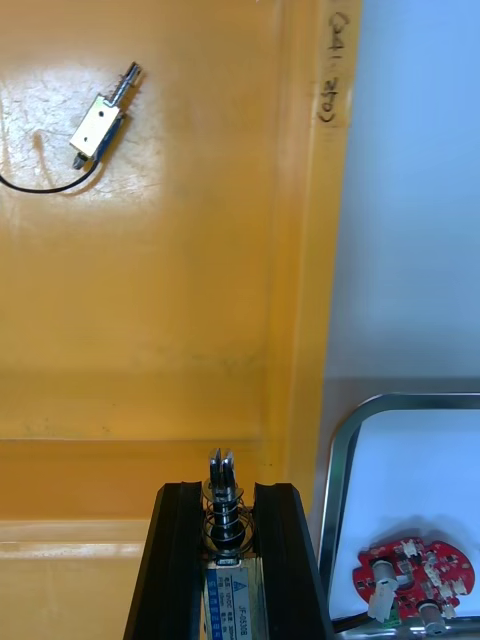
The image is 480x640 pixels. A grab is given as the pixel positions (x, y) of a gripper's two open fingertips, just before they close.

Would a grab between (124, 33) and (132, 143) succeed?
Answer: No

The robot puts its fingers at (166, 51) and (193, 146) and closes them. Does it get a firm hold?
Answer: No

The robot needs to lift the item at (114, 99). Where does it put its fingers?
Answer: [[79, 97], [138, 142]]

